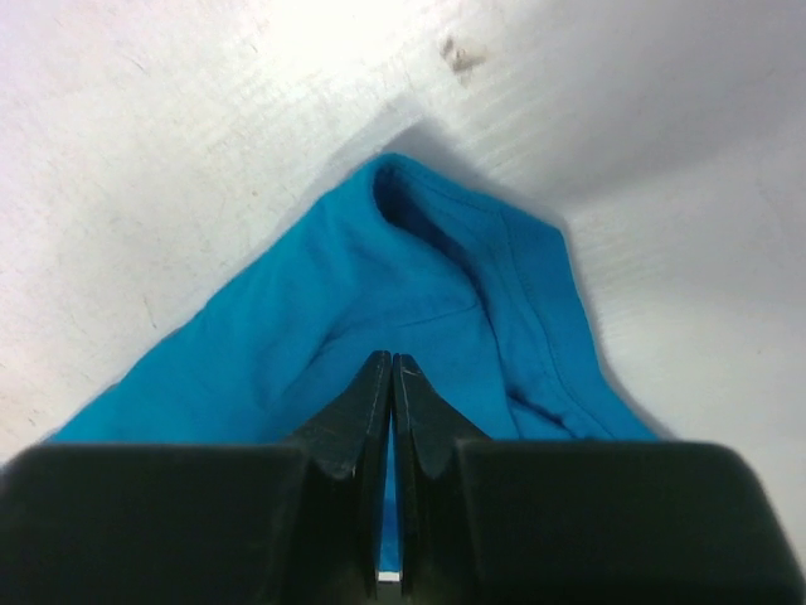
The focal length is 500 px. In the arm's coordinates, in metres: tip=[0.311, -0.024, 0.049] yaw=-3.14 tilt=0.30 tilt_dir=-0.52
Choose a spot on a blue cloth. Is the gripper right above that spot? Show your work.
Blue cloth: at (412, 264)
Spot straight below the gripper: (420, 285)
Error right in the picture ≈ -0.003 m
Error up in the picture ≈ 0.009 m
Picture right, in the arm's axes = (cos(yaw), sin(yaw)) = (cos(-3.14), sin(-3.14)) = (-1.000, -0.002)
Picture up, in the arm's axes = (-sin(yaw), cos(yaw)) = (0.002, -1.000)
Move = error right × picture right + error up × picture up = -0.003 × (-1.000, -0.002) + 0.009 × (0.002, -1.000) = (0.003, -0.009) m
New position = tip + move = (0.311, -0.024) + (0.003, -0.009) = (0.314, -0.033) m
Distance to move = √(0.003² + (-0.009)²) = 0.009 m
Lined up (within 0.02 m)? 0.009 < 0.02, so yes
